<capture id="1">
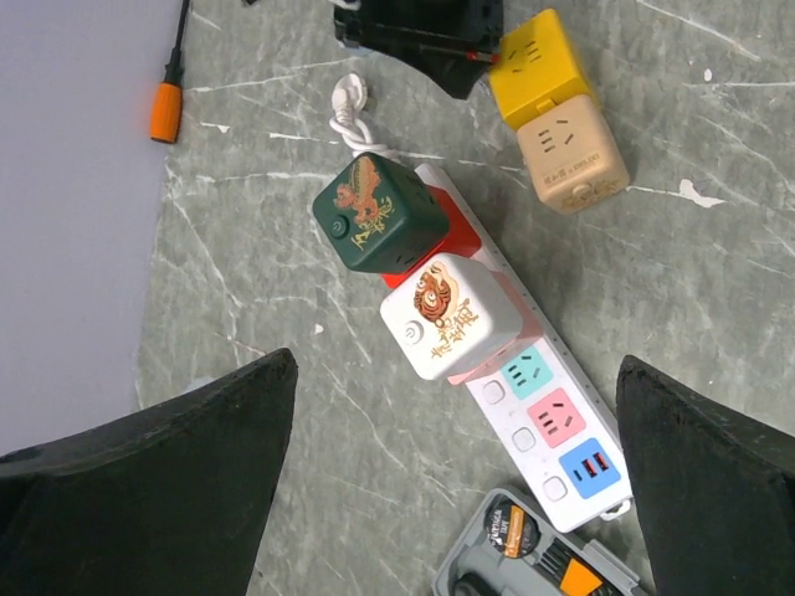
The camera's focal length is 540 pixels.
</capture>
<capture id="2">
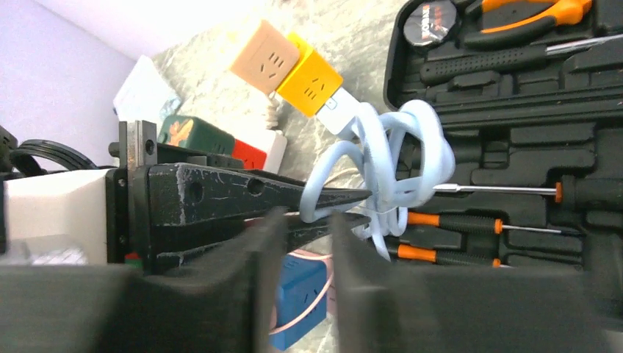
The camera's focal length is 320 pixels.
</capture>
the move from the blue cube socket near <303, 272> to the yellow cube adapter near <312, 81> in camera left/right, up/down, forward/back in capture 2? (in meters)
Right: 0.007 m, up: 0.185 m, forward: 0.062 m
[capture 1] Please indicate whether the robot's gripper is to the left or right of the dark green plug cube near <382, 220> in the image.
Right
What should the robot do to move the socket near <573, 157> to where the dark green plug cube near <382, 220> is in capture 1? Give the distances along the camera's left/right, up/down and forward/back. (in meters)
Left: 0.119 m, down: 0.047 m, back: 0.039 m
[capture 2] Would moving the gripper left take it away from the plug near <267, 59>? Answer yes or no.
No
